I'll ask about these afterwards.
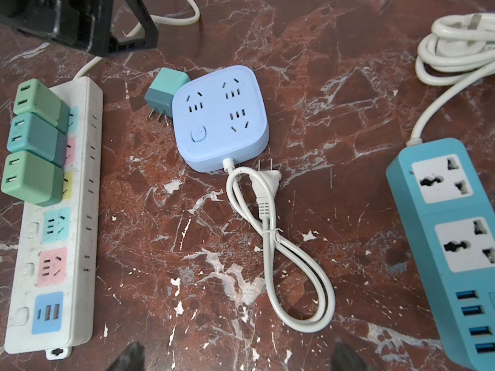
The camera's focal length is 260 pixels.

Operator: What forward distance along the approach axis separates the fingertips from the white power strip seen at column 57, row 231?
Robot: ~17.6 cm
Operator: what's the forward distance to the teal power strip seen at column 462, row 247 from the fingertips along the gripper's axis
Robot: ~9.2 cm
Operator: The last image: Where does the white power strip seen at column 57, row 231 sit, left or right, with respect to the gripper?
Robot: left
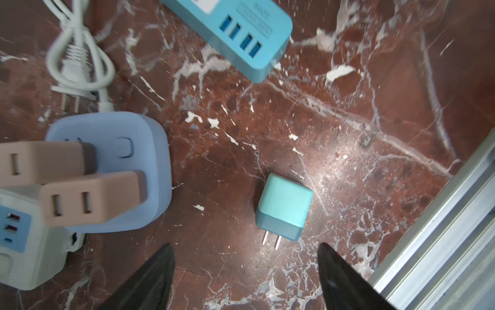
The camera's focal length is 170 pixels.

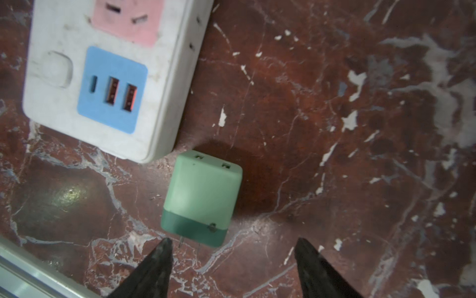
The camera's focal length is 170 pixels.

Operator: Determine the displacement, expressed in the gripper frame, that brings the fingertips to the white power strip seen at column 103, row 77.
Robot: left: 6.5 cm, up: 8.0 cm and forward: 3.3 cm
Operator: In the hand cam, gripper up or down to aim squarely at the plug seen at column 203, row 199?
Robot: up
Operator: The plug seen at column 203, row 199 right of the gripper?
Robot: no
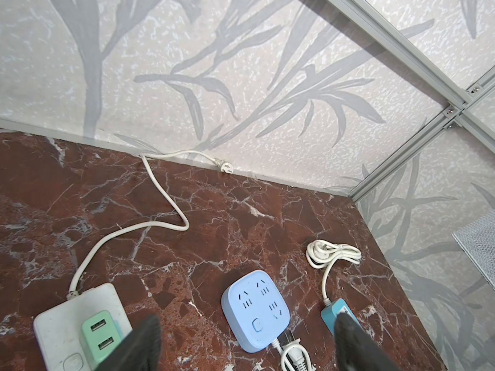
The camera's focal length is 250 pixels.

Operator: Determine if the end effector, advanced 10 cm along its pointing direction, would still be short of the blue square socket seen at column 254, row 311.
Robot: yes
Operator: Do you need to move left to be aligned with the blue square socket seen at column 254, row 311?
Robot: no
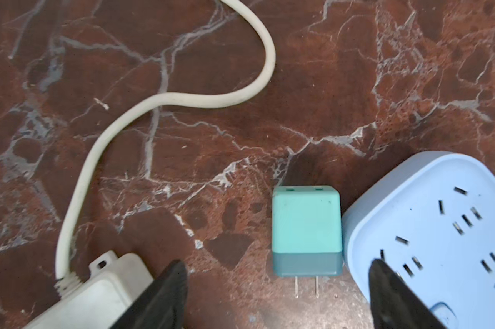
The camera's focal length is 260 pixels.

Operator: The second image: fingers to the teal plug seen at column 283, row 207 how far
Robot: ~6.8 cm
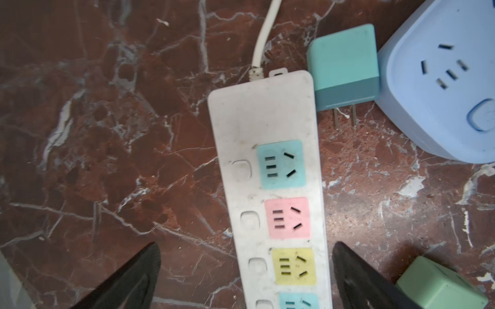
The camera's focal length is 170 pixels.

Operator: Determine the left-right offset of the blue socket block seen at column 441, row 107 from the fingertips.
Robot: right: 12.2 cm
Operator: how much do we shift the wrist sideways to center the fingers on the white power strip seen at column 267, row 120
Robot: right: 1.7 cm
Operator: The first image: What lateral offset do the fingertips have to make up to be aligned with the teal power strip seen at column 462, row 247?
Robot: right: 17.0 cm
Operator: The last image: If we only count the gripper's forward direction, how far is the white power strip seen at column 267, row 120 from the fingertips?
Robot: ~6.5 cm
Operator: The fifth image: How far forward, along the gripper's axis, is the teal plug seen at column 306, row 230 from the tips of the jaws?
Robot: ~4.8 cm
